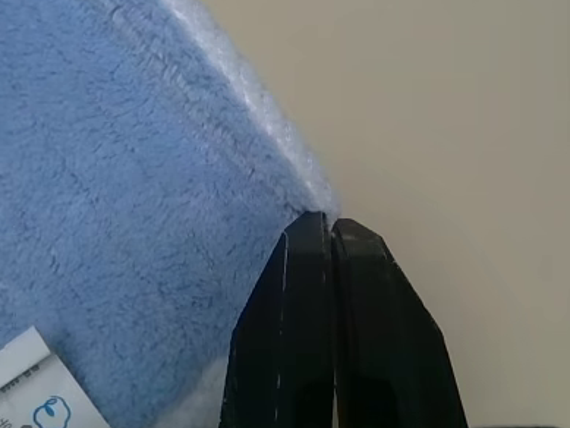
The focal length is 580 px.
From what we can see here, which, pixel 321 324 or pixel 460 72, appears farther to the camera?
pixel 460 72

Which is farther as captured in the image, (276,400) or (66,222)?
(66,222)

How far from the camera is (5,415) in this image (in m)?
0.117

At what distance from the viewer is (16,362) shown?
11.8 cm

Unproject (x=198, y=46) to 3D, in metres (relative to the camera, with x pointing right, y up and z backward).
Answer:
(-0.021, 0.041, -0.141)

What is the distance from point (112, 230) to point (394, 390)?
0.077 metres

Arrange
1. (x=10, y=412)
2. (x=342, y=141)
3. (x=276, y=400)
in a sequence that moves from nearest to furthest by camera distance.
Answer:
1. (x=276, y=400)
2. (x=10, y=412)
3. (x=342, y=141)

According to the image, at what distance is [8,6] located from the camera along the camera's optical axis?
0.130 meters

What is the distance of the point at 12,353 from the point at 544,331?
0.141m

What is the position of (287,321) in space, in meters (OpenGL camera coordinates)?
(0.000, -0.017, -0.091)

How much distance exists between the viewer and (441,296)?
161 millimetres

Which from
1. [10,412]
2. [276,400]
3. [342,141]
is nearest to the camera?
[276,400]

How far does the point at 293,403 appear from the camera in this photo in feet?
0.255

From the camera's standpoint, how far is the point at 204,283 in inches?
5.26

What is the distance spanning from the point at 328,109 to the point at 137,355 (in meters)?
0.083

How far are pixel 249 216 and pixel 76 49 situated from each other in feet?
0.186

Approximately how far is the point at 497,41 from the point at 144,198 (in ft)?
0.429

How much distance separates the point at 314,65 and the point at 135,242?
73mm

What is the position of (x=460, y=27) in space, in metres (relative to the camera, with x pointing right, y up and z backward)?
(0.057, 0.061, -0.188)

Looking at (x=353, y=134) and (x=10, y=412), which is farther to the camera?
(x=353, y=134)

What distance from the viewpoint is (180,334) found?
131mm

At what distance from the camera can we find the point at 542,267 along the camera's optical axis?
0.176 metres

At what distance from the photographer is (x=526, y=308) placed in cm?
17.0
